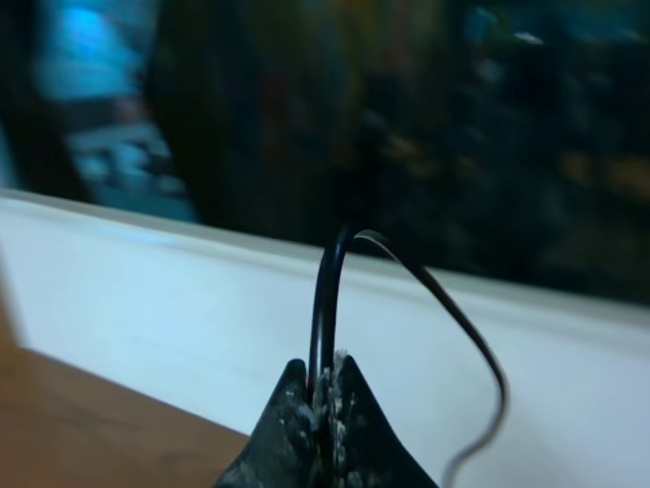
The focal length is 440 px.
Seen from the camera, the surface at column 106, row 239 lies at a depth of 77.3 centimeters.
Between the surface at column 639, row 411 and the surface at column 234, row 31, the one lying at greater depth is the surface at column 234, row 31.
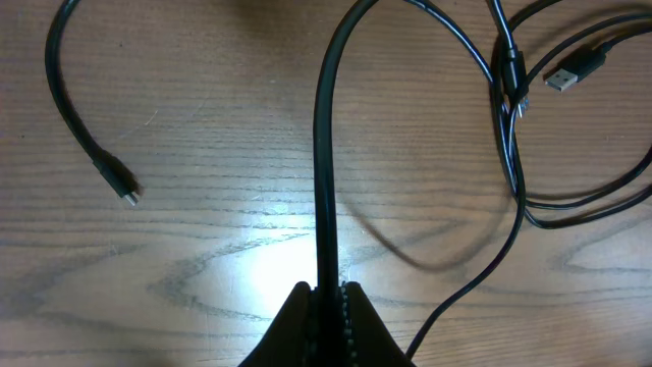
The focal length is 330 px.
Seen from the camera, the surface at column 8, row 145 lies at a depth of 17.5 centimeters.
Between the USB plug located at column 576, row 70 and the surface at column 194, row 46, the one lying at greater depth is the USB plug located at column 576, row 70.
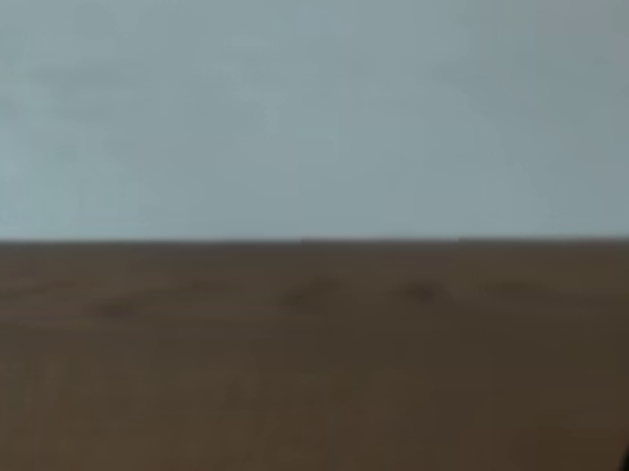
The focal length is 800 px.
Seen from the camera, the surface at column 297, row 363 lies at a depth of 52.4 centimeters.
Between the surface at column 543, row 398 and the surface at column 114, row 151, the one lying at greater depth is the surface at column 114, row 151.
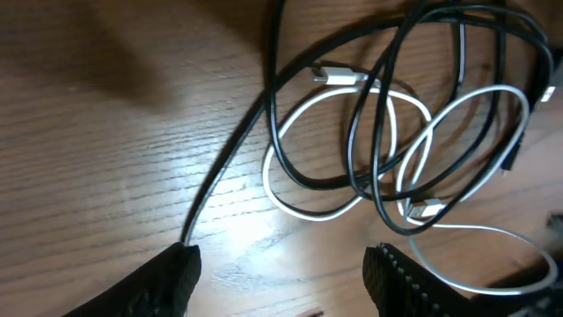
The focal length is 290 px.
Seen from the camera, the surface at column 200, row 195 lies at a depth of 15.7 centimeters.
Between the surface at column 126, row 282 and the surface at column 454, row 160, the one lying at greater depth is the surface at column 454, row 160.
